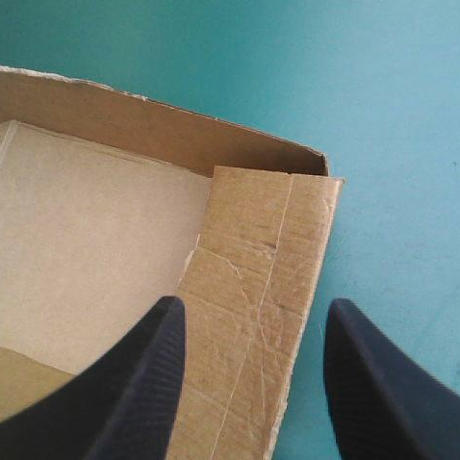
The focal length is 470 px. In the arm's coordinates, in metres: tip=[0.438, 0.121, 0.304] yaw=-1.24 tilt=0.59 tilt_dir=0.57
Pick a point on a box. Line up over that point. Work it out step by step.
Box: at (97, 200)
Where the gripper would land: (285, 320)
Offset right in the image ≈ -0.156 m
Offset up in the image ≈ 0.085 m
Image right, in the arm's axes = (cos(yaw), sin(yaw)) = (cos(-1.24), sin(-1.24)) = (0.325, -0.946)
Image up, in the arm's axes = (-sin(yaw), cos(yaw)) = (0.946, 0.325)
Move = offset right × image right + offset up × image up = -0.156 × (0.325, -0.946) + 0.085 × (0.946, 0.325) = (0.030, 0.175) m
Target = tip + move = (0.438, 0.121) + (0.030, 0.175) = (0.468, 0.296) m
Distance to move = √(0.030² + 0.175²) = 0.178 m
Lined up already (within 0.02 m)? 0.178 ≥ 0.02, so no
